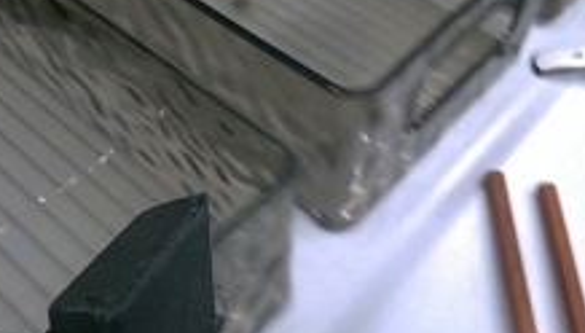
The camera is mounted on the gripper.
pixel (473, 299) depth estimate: 211 mm
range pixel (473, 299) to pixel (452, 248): 23 mm
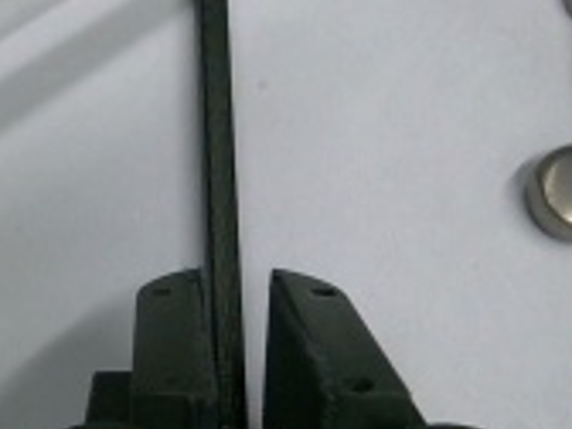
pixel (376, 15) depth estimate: 163 mm
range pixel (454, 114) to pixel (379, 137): 17 mm
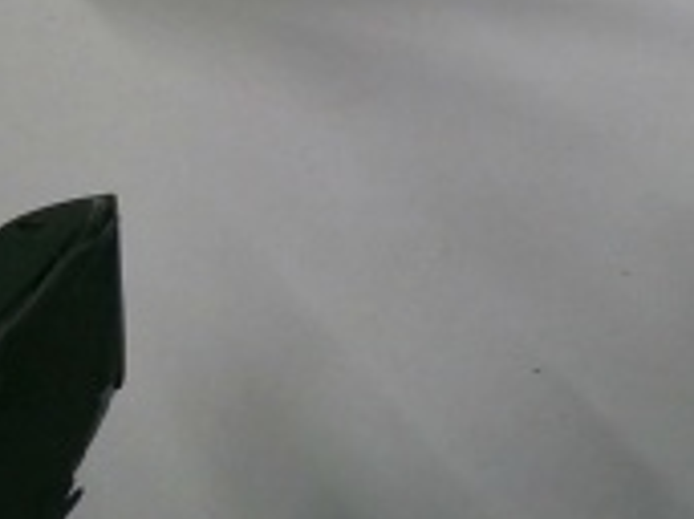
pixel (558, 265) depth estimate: 141 mm
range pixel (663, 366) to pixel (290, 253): 61 mm
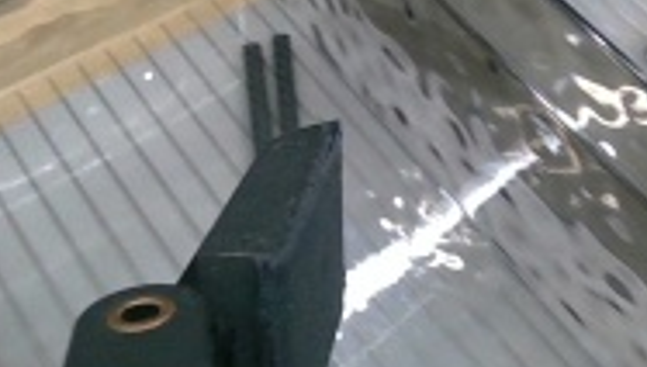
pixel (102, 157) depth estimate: 247 mm
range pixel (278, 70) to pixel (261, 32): 19 mm
